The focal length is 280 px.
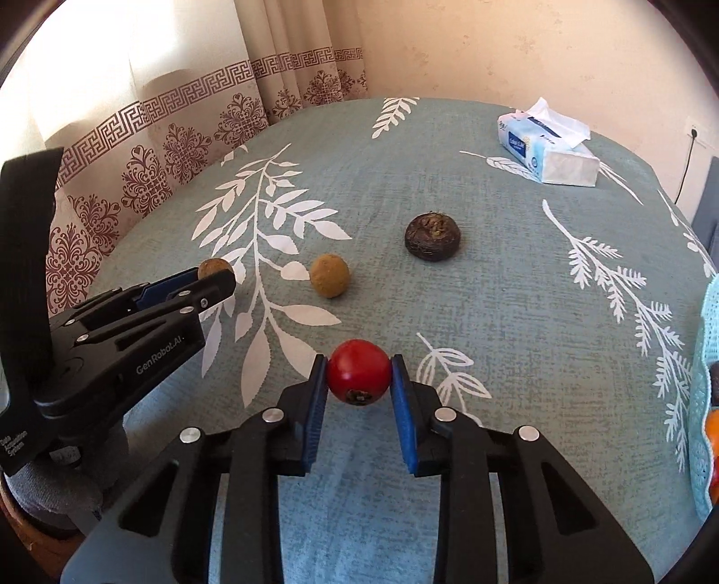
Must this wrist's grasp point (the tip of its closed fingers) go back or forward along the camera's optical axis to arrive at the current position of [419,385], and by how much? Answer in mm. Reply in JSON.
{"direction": "back", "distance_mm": 34}

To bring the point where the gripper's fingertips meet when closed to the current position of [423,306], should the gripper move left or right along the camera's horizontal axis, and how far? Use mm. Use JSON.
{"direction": "right", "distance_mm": 41}

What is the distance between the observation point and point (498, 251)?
0.611 feet

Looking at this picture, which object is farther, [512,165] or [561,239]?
[512,165]

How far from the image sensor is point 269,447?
6.6 centimetres

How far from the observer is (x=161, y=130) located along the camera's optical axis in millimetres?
338

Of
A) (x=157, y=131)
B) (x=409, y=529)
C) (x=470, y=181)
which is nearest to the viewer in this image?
(x=409, y=529)

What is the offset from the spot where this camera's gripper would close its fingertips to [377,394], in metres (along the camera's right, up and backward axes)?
(0.008, -0.004, 0.021)

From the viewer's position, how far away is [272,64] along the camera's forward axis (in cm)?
43.3

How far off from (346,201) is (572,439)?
0.843ft

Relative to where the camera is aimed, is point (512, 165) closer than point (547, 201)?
No

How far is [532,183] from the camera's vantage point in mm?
234

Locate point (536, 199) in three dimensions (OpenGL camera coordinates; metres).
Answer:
(0.177, 0.094, -0.217)

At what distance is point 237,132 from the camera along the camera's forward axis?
18.57 inches

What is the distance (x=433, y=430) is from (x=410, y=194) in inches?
8.70

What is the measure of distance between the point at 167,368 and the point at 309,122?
0.491 metres

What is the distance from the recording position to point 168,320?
3.76 inches

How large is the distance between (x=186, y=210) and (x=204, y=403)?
10.36 inches

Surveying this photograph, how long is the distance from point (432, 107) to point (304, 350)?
44.0 centimetres

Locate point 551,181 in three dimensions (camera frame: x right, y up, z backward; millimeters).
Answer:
(215, 126, -231)

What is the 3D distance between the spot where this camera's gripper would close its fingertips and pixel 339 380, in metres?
0.023

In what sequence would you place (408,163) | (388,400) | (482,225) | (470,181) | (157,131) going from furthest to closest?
1. (157,131)
2. (408,163)
3. (470,181)
4. (482,225)
5. (388,400)

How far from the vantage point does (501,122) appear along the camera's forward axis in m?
0.279

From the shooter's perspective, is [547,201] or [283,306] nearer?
[283,306]

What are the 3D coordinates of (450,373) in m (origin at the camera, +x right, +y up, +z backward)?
(0.050, -0.042, -0.138)

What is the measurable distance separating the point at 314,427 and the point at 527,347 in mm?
127

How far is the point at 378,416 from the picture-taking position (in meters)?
0.130
